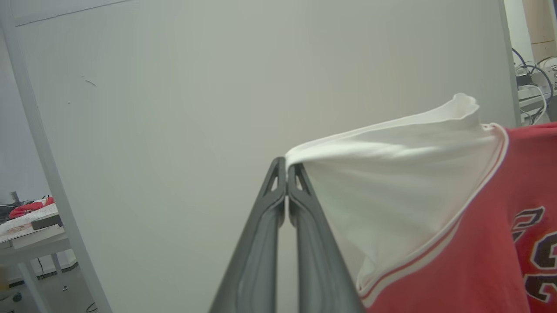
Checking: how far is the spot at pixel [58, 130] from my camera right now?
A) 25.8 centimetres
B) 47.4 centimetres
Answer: A)
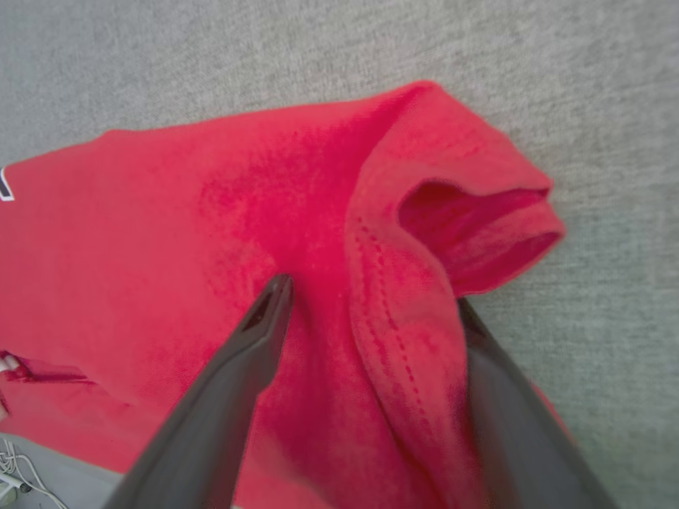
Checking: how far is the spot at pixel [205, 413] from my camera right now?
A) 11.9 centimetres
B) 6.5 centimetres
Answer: B)
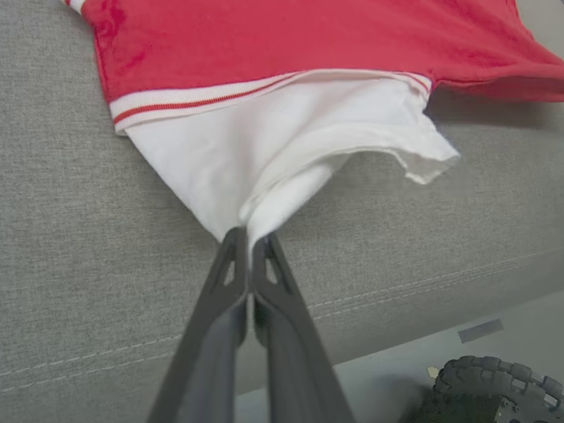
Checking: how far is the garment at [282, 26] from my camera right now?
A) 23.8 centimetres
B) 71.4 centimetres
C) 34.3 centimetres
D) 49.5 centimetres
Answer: A)
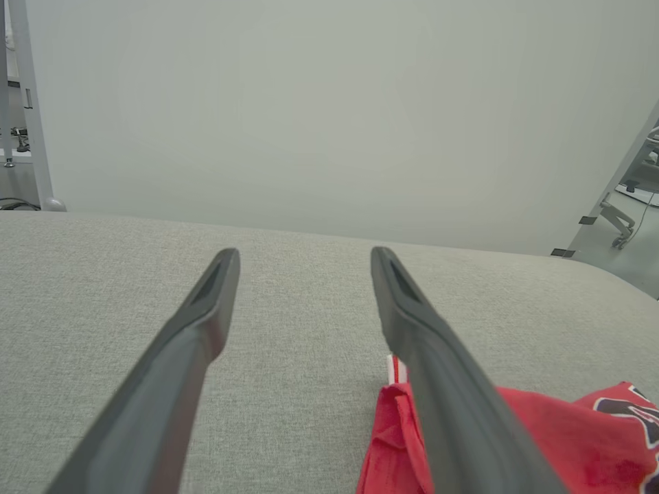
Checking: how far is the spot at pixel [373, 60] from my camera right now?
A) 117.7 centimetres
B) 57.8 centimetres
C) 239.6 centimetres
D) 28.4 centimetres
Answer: B)
